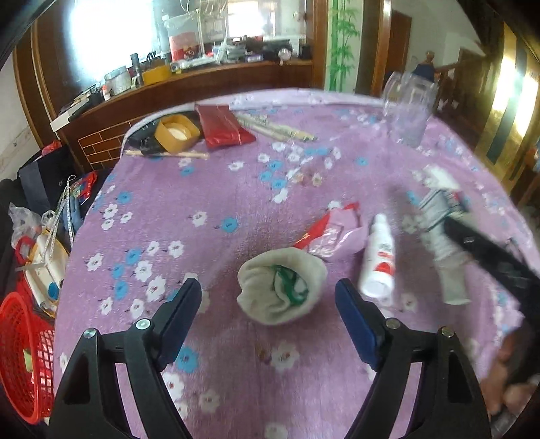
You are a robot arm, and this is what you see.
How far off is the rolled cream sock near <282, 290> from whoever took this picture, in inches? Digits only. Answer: 5.5
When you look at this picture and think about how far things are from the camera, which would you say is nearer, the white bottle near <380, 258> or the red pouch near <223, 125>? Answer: white bottle
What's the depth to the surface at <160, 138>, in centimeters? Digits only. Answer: 28.2
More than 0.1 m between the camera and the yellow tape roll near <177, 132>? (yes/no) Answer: yes
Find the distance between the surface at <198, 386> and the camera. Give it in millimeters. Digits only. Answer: 121
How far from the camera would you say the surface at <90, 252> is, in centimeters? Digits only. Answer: 19.4
